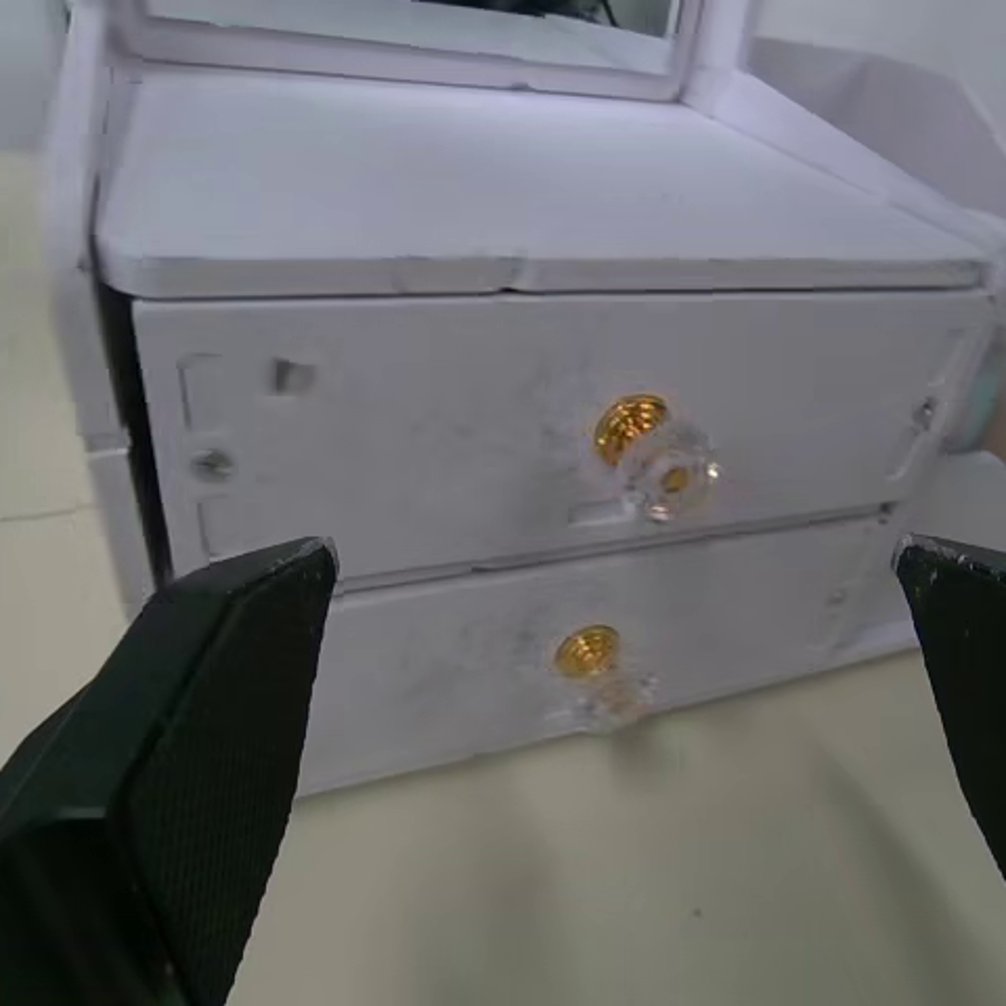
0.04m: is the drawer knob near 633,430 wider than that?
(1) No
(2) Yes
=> 1
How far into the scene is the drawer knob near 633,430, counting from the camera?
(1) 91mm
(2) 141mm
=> 2
